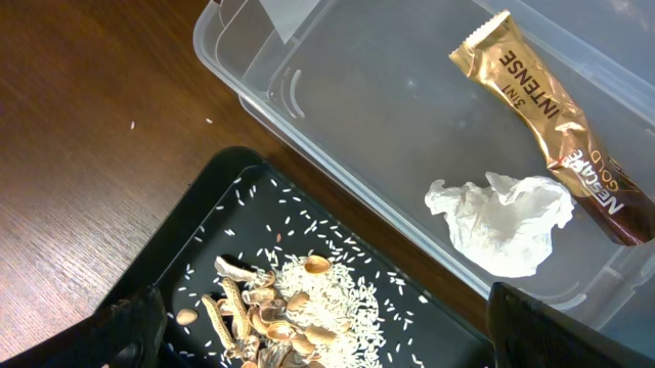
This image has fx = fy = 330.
- what depth is point (144, 239) at
- ~28.2 centimeters.
- what depth is point (530, 324) at
- ~7.6 centimeters.
- what depth is point (515, 321) at
- ~8.2 centimeters.
- what depth is point (175, 331) at
- ~27.4 centimeters.
- what depth is point (539, 249) at
- ~19.7 centimeters.
